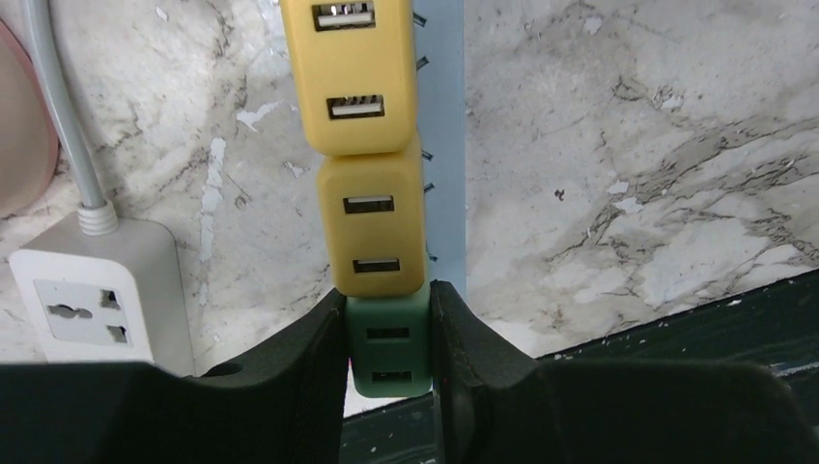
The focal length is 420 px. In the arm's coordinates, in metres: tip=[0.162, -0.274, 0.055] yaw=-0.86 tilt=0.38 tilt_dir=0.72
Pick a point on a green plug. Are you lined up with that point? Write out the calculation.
Green plug: at (389, 353)
Spot straight below the gripper: (392, 289)
Error right in the image ≈ 0.001 m
Error up in the image ≈ -0.002 m
Image right, in the arm's axes = (cos(yaw), sin(yaw)) = (cos(-0.86), sin(-0.86)) = (0.652, -0.758)
Image up, in the arm's axes = (-sin(yaw), cos(yaw)) = (0.758, 0.652)
Move = error right × image right + error up × image up = 0.001 × (0.652, -0.758) + (-0.002) × (0.758, 0.652) = (-0.001, -0.002) m
Target = tip + move = (0.162, -0.274) + (-0.001, -0.002) = (0.161, -0.276) m
Distance to move = √((-0.001)² + (-0.002)²) = 0.002 m
Lined up (within 0.02 m)? 0.002 < 0.02, so yes
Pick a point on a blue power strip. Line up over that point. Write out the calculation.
Blue power strip: at (443, 145)
Spot straight below the gripper: (392, 289)
Error right in the image ≈ 0.018 m
Error up in the image ≈ 0.047 m
Image right, in the arm's axes = (cos(yaw), sin(yaw)) = (cos(-0.86), sin(-0.86)) = (0.652, -0.758)
Image up, in the arm's axes = (-sin(yaw), cos(yaw)) = (0.758, 0.652)
Move = error right × image right + error up × image up = 0.018 × (0.652, -0.758) + 0.047 × (0.758, 0.652) = (0.047, 0.017) m
Target = tip + move = (0.162, -0.274) + (0.047, 0.017) = (0.209, -0.257) m
Distance to move = √(0.047² + 0.017²) = 0.050 m
Lined up before the move (within 0.02 m)? 0.050 ≥ 0.02, so no
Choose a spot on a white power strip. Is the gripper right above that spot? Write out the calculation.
White power strip: at (97, 295)
Spot straight below the gripper: (392, 289)
Error right in the image ≈ -0.123 m
Error up in the image ≈ -0.016 m
Image right, in the arm's axes = (cos(yaw), sin(yaw)) = (cos(-0.86), sin(-0.86)) = (0.652, -0.758)
Image up, in the arm's axes = (-sin(yaw), cos(yaw)) = (0.758, 0.652)
Move = error right × image right + error up × image up = -0.123 × (0.652, -0.758) + (-0.016) × (0.758, 0.652) = (-0.092, 0.083) m
Target = tip + move = (0.162, -0.274) + (-0.092, 0.083) = (0.070, -0.191) m
Distance to move = √((-0.092)² + 0.083²) = 0.124 m
Lined up (within 0.02 m)? 0.124 ≥ 0.02, so no
